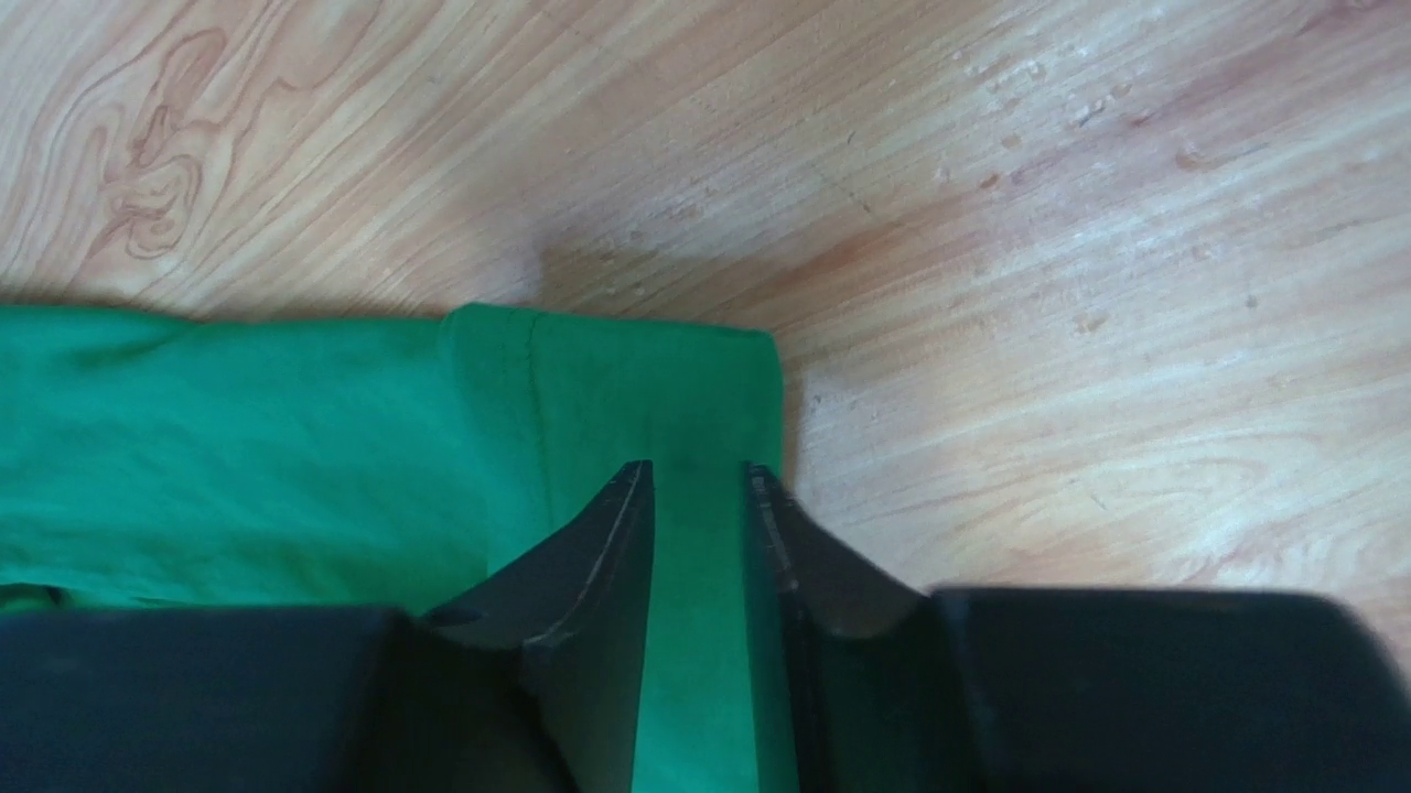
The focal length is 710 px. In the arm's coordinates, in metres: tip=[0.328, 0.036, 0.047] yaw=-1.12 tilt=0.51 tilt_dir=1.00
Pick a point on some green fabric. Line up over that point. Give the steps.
Green fabric: at (331, 460)
Spot straight below the gripper: (724, 421)
Gap right in the image ≈ -0.124 m
Gap up in the image ≈ -0.031 m
Image right, in the arm's axes = (cos(yaw), sin(yaw)) = (cos(-1.12), sin(-1.12)) = (0.436, -0.900)
Image up, in the arm's axes = (-sin(yaw), cos(yaw)) = (0.900, 0.436)
Move = gap right × image right + gap up × image up = -0.124 × (0.436, -0.900) + (-0.031) × (0.900, 0.436) = (-0.082, 0.098) m
New position = tip + move = (0.328, 0.036) + (-0.082, 0.098) = (0.246, 0.134) m
Length of the move = √((-0.082)² + 0.098²) = 0.128 m
Lined up to begin with (within 0.02 m)? 0.128 ≥ 0.02, so no
